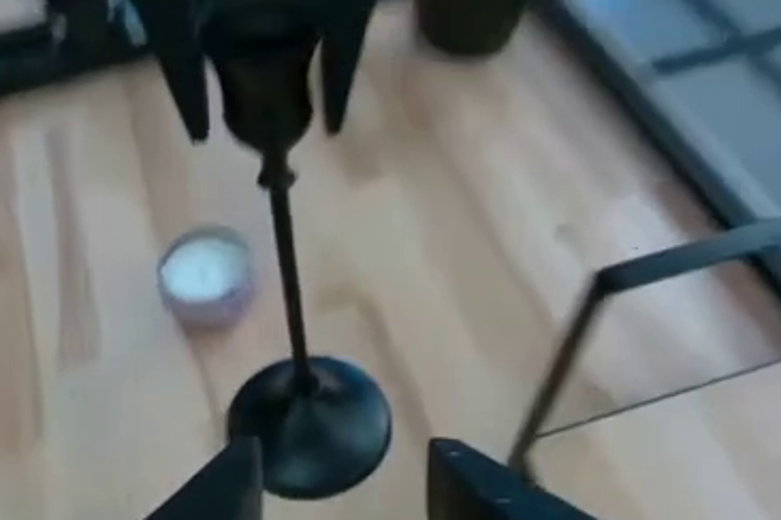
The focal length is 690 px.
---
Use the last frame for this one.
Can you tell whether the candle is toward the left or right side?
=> Left.
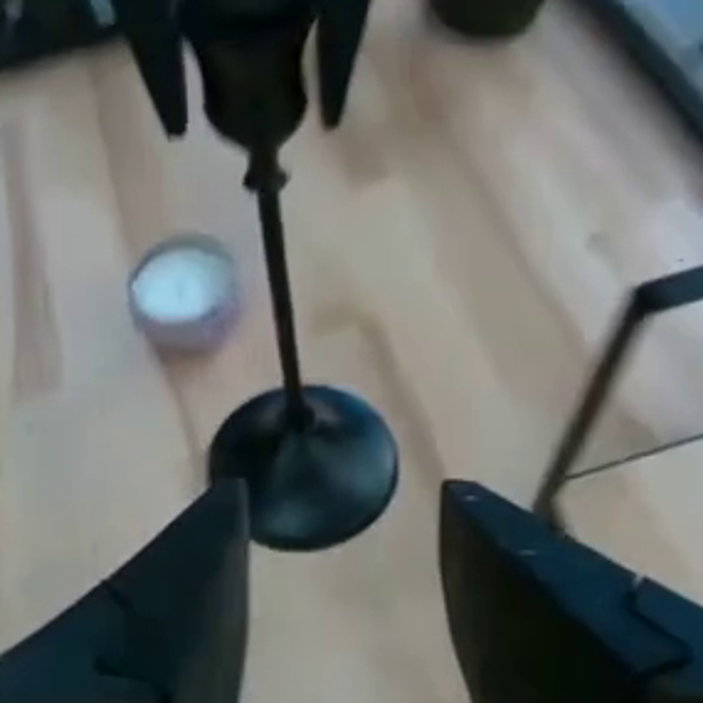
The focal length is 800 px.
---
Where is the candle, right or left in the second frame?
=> Left.
